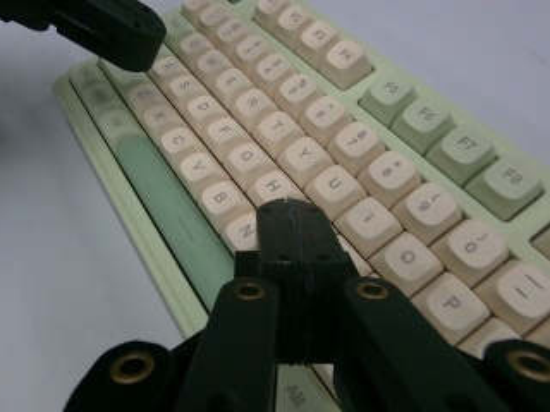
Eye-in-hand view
What's the distance to the surface at (184, 292) from the camera position in m?
=> 0.136 metres
What's the distance to the surface at (542, 88) from the camera position in m?
=> 0.200 metres
What's the distance to the surface at (320, 107) from the camera position in m?
=> 0.160 metres
What's the distance to the surface at (164, 199) from the camera position in m?
=> 0.152 metres
What's the distance to the surface at (514, 320) from the camera position in m?
=> 0.116 metres
What's the distance to the surface at (418, 213) from the camera position in m?
=> 0.133 metres
